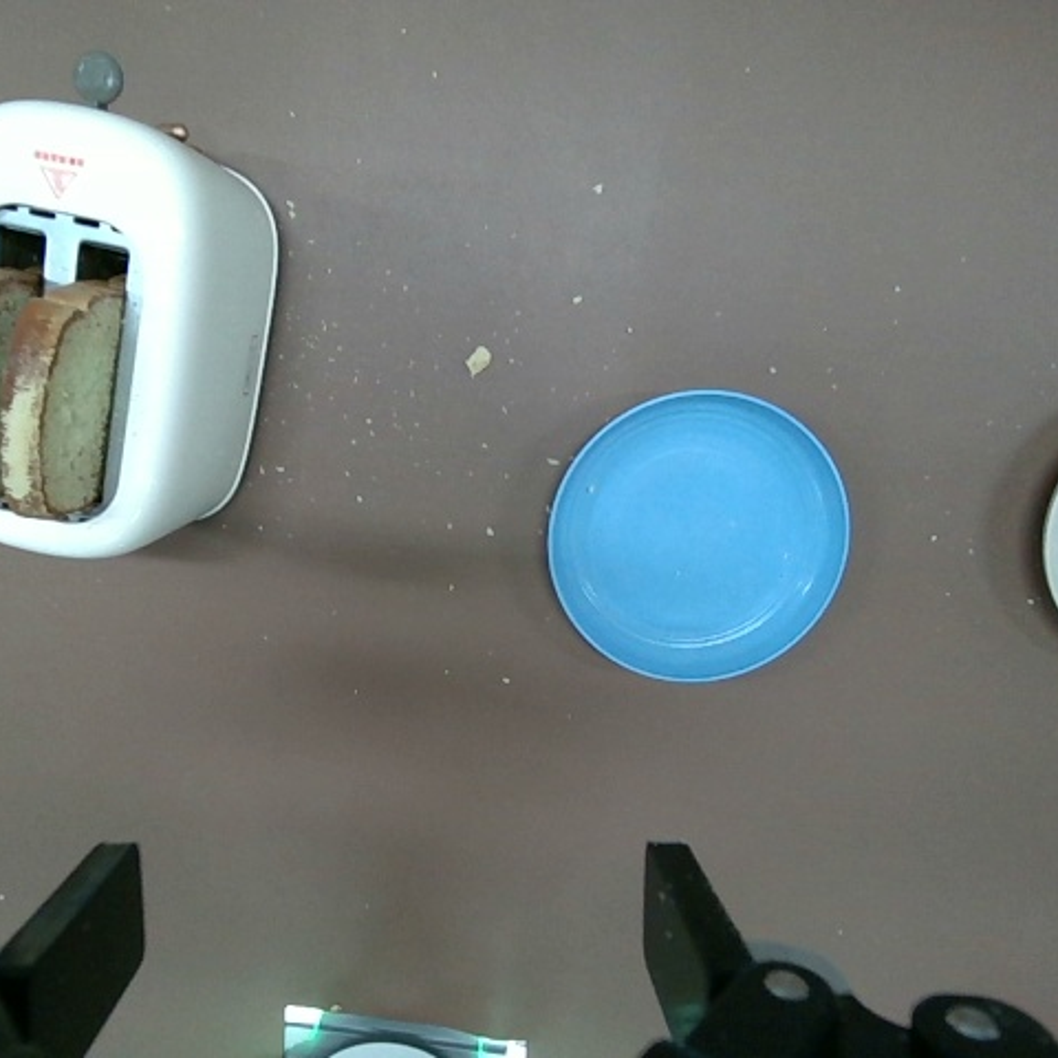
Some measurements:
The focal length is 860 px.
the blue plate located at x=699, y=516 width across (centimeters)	19.6
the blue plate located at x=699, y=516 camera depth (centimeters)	58.1
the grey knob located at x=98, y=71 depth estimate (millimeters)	408
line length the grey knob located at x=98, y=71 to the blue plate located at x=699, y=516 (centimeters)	43.5
